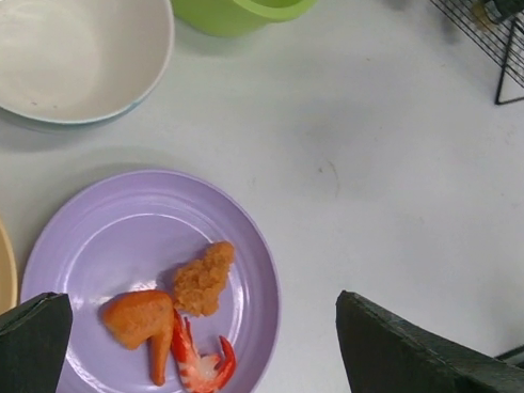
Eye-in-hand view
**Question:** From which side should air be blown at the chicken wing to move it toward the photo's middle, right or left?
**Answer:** Left.

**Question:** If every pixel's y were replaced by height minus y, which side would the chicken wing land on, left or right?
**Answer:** Left.

